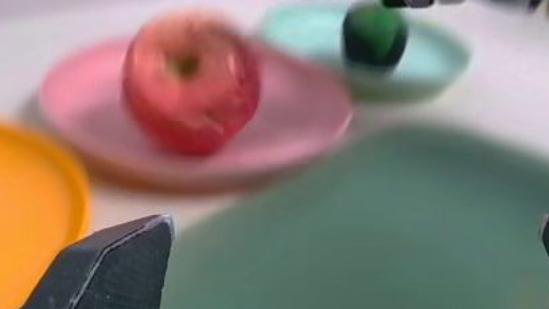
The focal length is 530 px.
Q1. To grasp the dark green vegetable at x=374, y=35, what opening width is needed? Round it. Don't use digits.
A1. Five centimetres.

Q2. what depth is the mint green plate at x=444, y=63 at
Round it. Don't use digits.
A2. Forty-nine centimetres.

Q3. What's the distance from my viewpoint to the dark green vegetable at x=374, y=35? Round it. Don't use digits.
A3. Forty-three centimetres.

